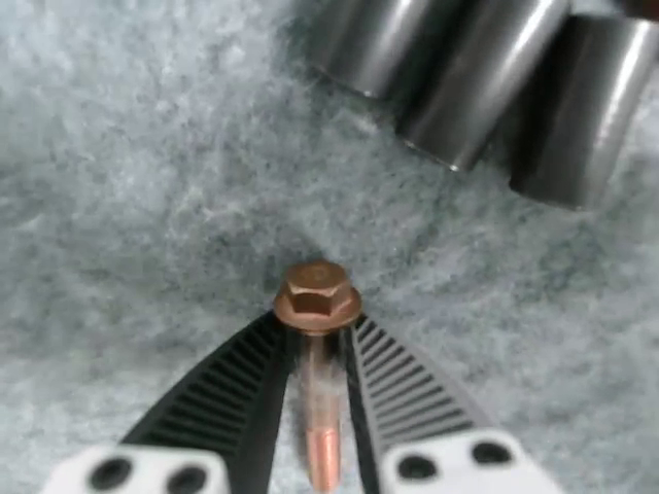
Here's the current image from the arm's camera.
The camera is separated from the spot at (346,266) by 11.4 cm.
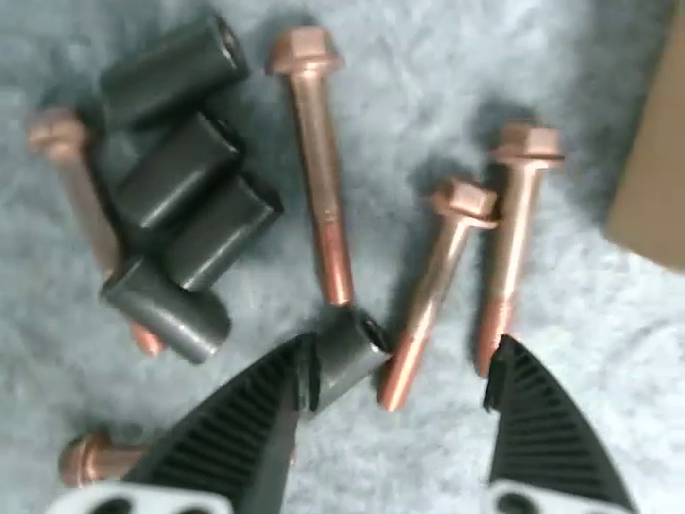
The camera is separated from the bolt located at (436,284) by 13.5 cm.
